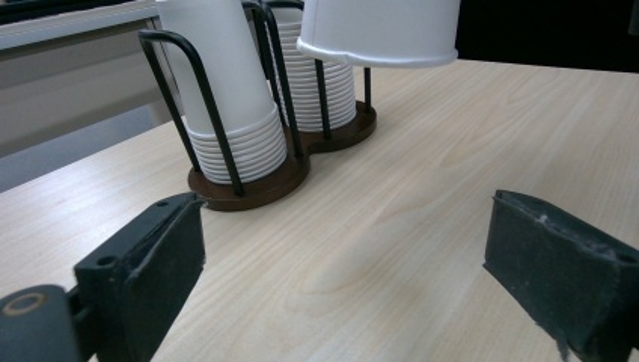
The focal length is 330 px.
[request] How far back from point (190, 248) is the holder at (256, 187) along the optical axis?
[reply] About 6.7 inches.
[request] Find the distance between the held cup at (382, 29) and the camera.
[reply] About 5.1 inches.
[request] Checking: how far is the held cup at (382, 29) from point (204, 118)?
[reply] About 5.9 inches.
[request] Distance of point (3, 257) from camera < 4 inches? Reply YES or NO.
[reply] NO.
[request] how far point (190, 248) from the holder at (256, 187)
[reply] About 6.8 inches.
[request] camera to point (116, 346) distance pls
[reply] About 2.4 inches.
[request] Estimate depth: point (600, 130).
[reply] About 11.1 inches.
